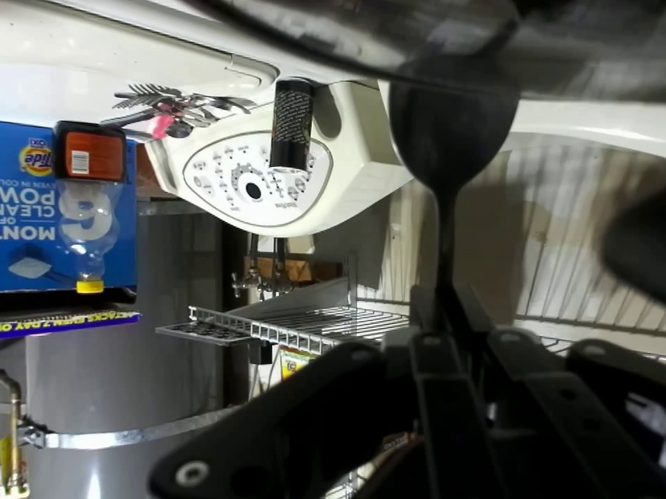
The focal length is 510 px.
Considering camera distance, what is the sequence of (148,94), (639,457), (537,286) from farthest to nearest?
(537,286) > (148,94) > (639,457)

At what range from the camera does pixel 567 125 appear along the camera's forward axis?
369 millimetres

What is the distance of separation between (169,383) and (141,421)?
4.22 inches

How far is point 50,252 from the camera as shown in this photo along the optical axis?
780mm

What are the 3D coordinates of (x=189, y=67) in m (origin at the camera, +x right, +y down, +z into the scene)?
(-0.130, -0.165, 0.469)

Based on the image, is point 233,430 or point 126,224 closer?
point 233,430

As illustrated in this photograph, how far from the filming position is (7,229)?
2.455 feet

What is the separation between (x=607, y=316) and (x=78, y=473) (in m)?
1.167

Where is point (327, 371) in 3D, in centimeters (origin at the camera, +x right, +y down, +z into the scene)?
(-0.1, 2.7, 11.1)

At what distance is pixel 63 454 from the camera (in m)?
1.184

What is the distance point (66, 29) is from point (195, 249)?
1015 millimetres

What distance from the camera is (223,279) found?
1438mm

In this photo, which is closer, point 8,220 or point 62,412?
point 8,220

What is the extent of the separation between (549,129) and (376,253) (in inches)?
25.92

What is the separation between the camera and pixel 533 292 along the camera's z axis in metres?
0.752

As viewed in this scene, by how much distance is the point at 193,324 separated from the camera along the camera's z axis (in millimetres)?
903

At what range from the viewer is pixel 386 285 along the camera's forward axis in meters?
1.006
